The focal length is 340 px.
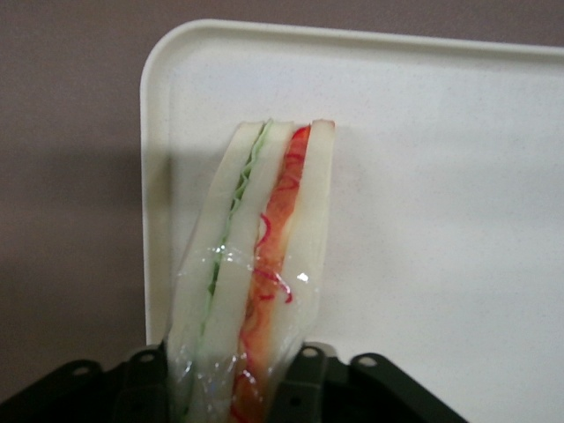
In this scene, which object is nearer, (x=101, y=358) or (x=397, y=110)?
(x=397, y=110)

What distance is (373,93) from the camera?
0.173 metres

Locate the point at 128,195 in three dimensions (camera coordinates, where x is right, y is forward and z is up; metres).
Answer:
(-0.089, 0.193, 0.012)

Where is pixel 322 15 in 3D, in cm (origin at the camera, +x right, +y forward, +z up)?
(1.9, 16.8, 9.9)

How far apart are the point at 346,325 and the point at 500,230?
10.2 centimetres

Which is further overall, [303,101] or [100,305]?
[100,305]

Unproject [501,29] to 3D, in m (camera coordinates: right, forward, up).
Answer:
(0.106, 0.167, 0.091)

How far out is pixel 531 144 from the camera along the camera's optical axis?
17.7 centimetres

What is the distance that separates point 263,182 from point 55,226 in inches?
5.67

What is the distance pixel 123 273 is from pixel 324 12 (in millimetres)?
182

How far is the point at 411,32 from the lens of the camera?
0.168 meters

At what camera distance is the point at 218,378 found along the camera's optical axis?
0.102 meters

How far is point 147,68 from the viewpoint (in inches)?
6.55

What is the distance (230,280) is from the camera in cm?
11.4

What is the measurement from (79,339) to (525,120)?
28.8 cm

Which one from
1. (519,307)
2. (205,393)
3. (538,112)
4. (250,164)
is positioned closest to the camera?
(205,393)

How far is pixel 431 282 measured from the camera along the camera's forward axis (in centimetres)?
19.6

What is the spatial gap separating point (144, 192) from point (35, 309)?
11.2 centimetres

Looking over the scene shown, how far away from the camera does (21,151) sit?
7.43 inches

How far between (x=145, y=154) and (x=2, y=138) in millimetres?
85

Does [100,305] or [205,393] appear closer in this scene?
[205,393]

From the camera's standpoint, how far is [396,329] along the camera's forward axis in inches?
8.03

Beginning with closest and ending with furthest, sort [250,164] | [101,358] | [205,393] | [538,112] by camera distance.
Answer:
[205,393] → [250,164] → [538,112] → [101,358]
